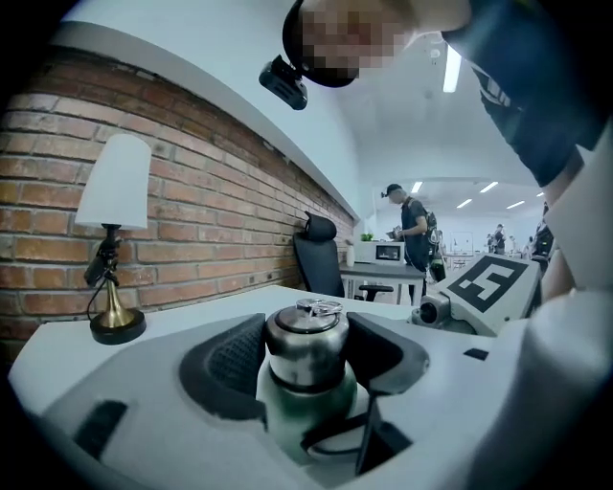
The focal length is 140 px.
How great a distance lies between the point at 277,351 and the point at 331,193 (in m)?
1.360

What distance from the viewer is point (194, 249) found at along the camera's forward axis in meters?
0.388

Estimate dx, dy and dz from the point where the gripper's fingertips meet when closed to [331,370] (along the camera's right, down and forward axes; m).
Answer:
(0.008, 0.025, -0.039)

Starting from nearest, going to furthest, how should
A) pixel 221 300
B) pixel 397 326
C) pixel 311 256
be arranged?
pixel 397 326
pixel 221 300
pixel 311 256

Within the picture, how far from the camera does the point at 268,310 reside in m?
0.399

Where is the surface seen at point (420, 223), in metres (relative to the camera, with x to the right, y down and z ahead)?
(1.212, -0.221, 1.290)

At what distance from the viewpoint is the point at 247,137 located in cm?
54.0

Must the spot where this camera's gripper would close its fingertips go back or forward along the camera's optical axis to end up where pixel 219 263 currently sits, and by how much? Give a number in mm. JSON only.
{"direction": "forward", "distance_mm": 353}

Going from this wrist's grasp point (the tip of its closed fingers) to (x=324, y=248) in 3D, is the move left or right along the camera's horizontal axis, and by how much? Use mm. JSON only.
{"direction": "right", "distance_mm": 116}

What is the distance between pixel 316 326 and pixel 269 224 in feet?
2.162

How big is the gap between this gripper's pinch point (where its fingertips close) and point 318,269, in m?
0.729

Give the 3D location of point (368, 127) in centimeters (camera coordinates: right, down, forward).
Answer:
(113.0, -211.5, 206.9)

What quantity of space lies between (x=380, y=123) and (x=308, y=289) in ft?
9.947

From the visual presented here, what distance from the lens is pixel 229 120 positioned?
444 millimetres

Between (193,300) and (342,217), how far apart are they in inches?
70.76

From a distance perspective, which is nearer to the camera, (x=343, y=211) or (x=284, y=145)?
(x=284, y=145)

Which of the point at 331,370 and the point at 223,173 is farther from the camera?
the point at 223,173

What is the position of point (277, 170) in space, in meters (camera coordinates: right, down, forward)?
(-0.156, -0.402, 0.729)

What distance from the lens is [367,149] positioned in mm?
2328

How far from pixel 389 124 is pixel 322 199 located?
92.64 inches

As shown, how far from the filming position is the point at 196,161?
37.1cm

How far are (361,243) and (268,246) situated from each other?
4.299ft

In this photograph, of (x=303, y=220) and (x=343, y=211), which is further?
(x=343, y=211)

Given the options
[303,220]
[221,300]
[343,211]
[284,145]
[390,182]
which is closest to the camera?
[221,300]

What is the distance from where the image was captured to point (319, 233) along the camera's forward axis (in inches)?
34.90

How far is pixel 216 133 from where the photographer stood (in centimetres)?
41.4

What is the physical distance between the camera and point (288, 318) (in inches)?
3.21
